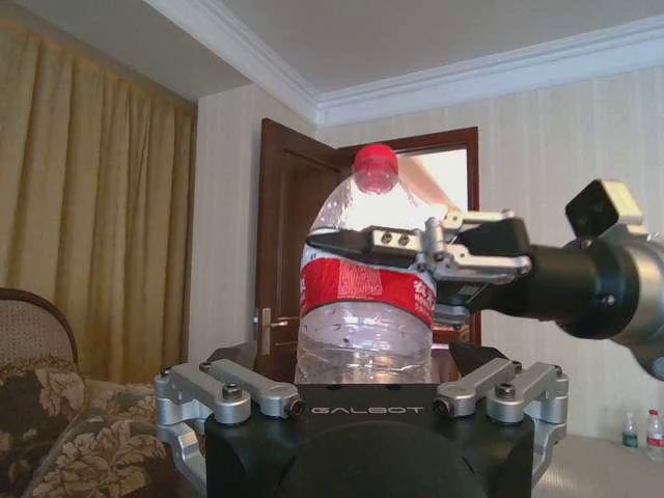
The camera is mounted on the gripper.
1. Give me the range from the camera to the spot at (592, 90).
approximately 2166 mm
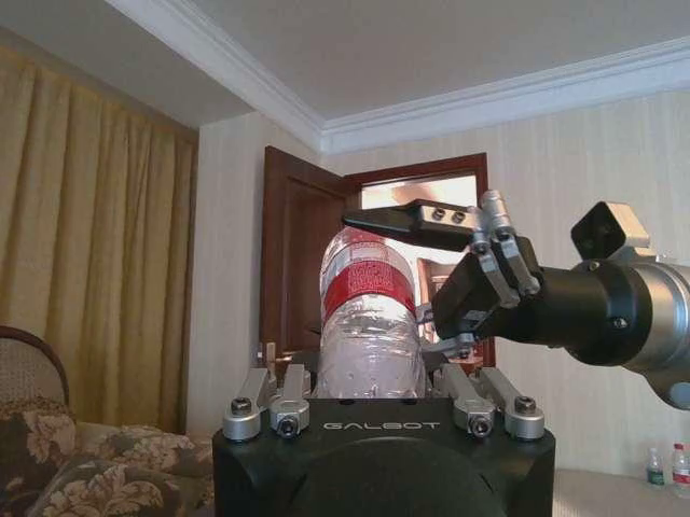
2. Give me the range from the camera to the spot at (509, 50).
approximately 2167 mm
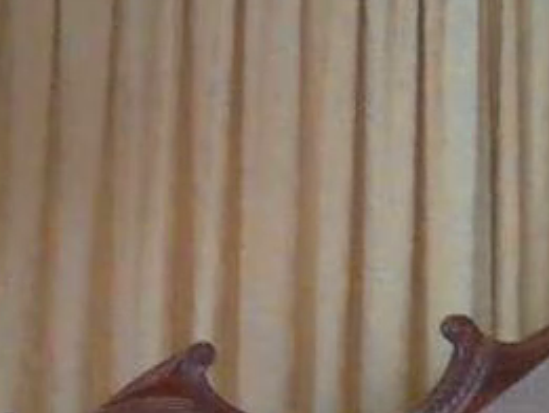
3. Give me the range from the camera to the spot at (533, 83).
approximately 2458 mm
